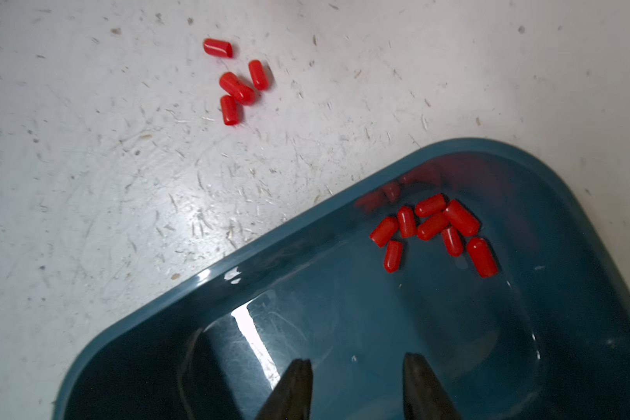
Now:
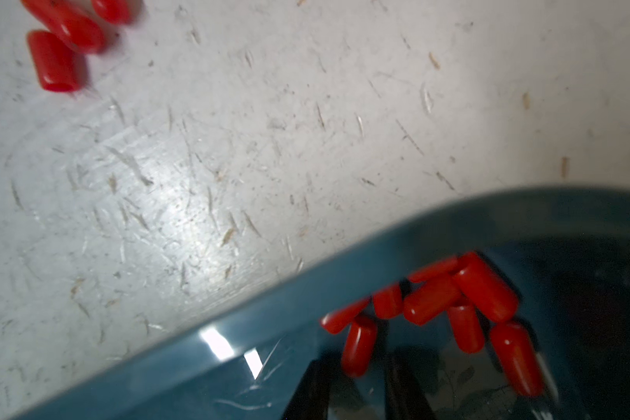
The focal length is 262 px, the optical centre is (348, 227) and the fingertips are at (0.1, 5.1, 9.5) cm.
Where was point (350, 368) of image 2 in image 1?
[388, 267]
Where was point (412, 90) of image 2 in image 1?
[416, 118]
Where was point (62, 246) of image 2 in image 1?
[223, 208]
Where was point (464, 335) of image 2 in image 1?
[451, 245]
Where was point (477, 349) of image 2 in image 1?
[458, 254]
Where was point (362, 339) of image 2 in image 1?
[394, 249]
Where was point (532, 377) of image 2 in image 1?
[491, 266]
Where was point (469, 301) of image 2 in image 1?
[452, 226]
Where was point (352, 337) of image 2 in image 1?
[387, 250]
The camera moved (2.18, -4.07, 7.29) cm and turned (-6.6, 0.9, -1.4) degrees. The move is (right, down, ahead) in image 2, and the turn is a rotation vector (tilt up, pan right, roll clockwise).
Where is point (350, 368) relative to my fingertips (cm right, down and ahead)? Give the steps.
Match in image 1: (388, 267)
Lens distortion: small
With the camera's turn undone = (388, 267) rotated by (6.6, -0.9, 1.4) degrees = (383, 237)
Shift in y = 237 - 368 = -131 px
Pixels from centre = 237 - 227 = 10 px
Depth = (focal length * move down - pixels from centre * move ahead) / shift = (262 * (-4.07) - 10 * 7.29) / (-131) = (-1066.34 - 72.9) / (-131) = -1139.24 / (-131) = 8.7 cm
Right of the camera: about 0.1 cm
Down from the camera: about 4.4 cm
Offset = (right, down, depth) - fingertips = (0.1, 4.4, 8.7) - (0.1, 5.1, 9.5) = (0.0, -0.7, -0.8) cm
Would closing now pinch that exact spot? yes
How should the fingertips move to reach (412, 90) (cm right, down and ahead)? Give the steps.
Match in image 1: (416, 118)
Lens distortion: small
With the camera's turn undone = (416, 118) rotated by (6.6, -0.9, 1.4) degrees = (419, 83)
Shift in x = 419 - 412 = 7 px, too small to triangulate
Depth: about 9.4 cm
Right of the camera: about 2.3 cm
Down from the camera: about -4.6 cm
Offset = (right, down, depth) - fingertips = (2.3, -4.6, 9.4) - (0.1, 5.1, 9.5) = (2.2, -9.7, -0.1) cm
Would closing now pinch that exact spot? no
